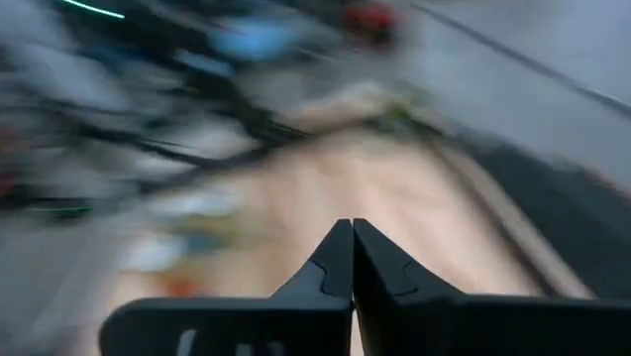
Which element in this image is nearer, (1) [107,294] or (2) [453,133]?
(1) [107,294]

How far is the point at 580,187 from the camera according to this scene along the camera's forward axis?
0.53 m

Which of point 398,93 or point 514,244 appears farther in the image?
point 398,93

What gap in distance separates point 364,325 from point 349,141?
729 mm

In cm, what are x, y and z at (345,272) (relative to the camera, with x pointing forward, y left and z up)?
(7.0, -0.6, -2.0)

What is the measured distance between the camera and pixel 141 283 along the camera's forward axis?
0.62 m

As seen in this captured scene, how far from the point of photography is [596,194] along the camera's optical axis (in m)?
0.51

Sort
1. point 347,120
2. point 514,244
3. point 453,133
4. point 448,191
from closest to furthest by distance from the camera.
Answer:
point 514,244
point 448,191
point 453,133
point 347,120

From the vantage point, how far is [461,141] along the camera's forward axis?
0.70 metres

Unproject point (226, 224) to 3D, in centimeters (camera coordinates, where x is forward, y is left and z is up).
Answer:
(68.3, 18.8, -9.8)

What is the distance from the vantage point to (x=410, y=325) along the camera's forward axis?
52 millimetres

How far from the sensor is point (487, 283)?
1.456ft

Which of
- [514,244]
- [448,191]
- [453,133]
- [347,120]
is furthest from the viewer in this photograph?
[347,120]

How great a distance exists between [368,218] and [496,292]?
0.762ft

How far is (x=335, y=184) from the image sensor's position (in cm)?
68.8

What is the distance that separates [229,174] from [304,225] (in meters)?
0.30

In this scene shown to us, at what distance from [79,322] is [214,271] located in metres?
0.26

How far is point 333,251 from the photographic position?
0.262 feet

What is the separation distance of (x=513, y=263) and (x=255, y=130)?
0.56 meters

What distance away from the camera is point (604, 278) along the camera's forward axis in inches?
16.09

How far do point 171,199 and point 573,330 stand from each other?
870mm

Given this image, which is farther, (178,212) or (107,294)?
(178,212)

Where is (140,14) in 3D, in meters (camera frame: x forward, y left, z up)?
(0.406, 0.220, 0.205)
